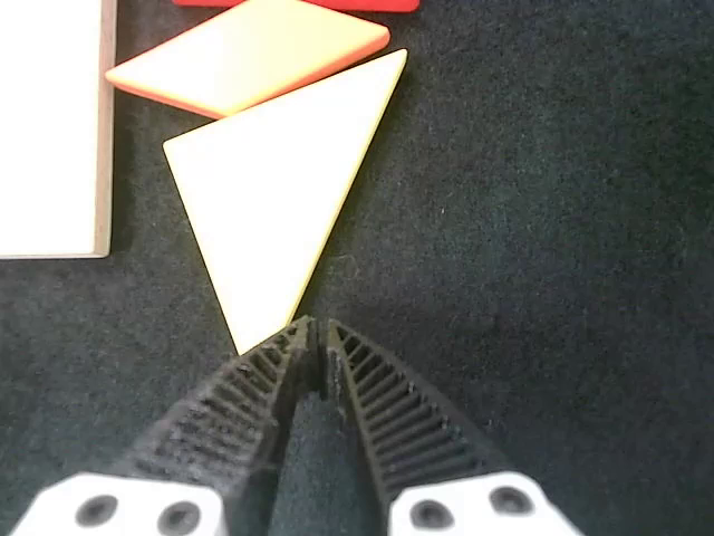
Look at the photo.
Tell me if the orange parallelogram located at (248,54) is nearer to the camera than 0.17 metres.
Yes
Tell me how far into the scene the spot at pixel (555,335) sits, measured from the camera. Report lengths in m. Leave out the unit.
0.132
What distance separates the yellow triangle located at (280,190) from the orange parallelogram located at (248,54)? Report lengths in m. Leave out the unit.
0.037
